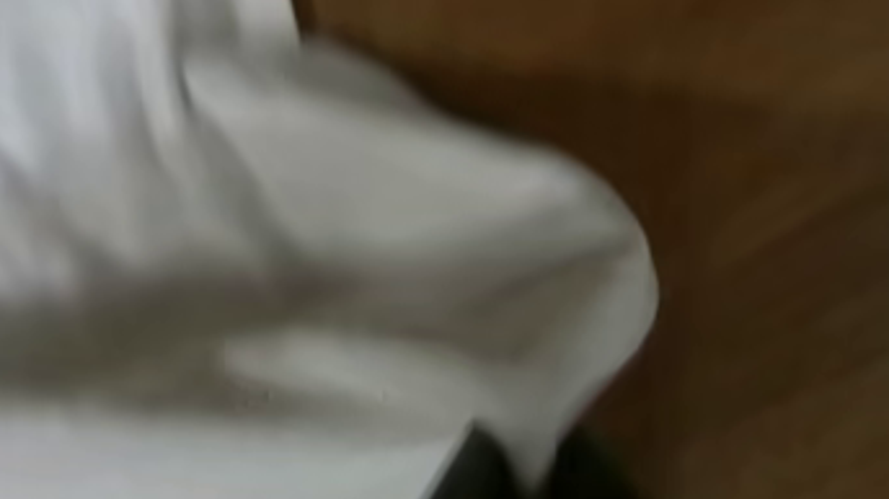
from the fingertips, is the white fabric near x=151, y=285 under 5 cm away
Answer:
no
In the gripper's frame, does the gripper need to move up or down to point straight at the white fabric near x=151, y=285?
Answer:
down
